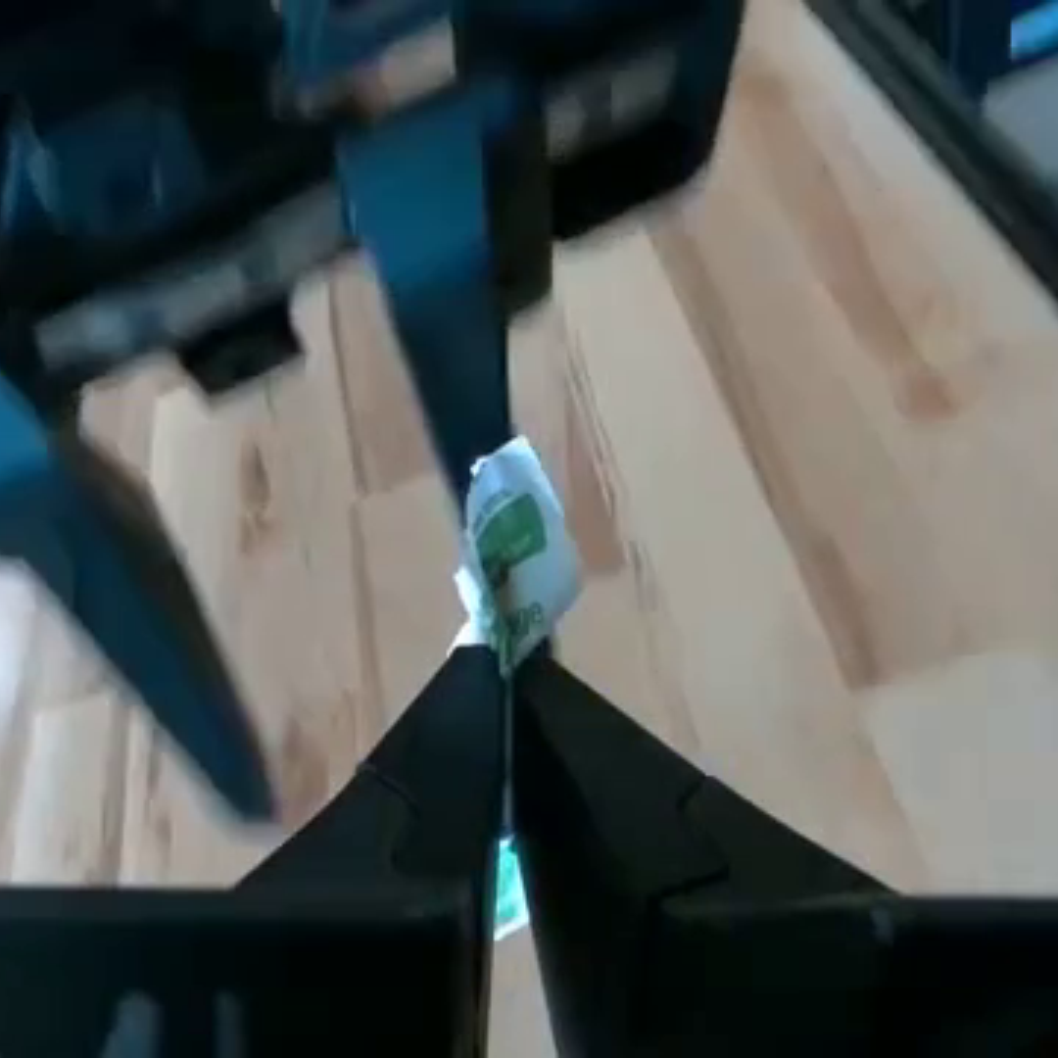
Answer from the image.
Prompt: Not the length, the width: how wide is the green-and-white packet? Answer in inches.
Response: Roughly 0.5 inches

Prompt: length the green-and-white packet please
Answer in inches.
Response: Roughly 0.9 inches

